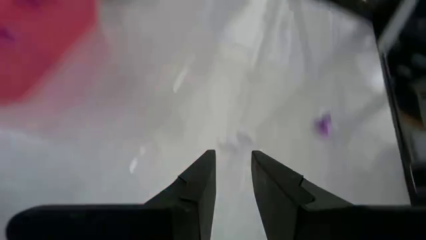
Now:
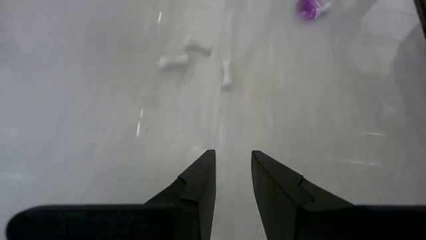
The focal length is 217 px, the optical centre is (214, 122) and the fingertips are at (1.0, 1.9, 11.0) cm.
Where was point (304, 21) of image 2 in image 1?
[318, 134]
